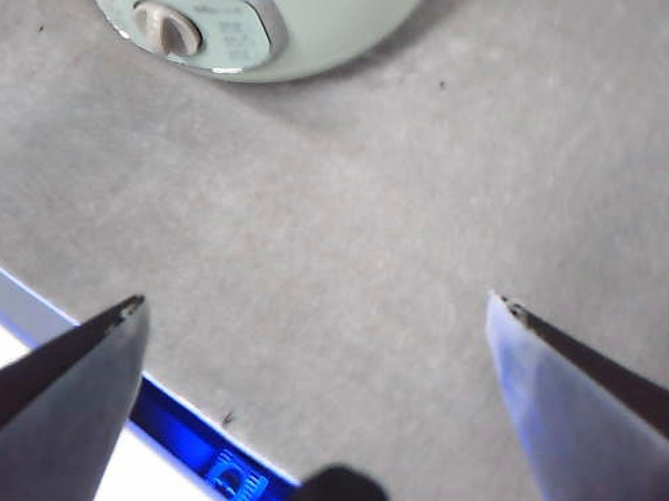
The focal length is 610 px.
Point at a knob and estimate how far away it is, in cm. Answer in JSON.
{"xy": [171, 33], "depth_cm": 33.7}
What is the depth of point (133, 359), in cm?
11.7
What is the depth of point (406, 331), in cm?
35.1
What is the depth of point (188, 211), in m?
0.393
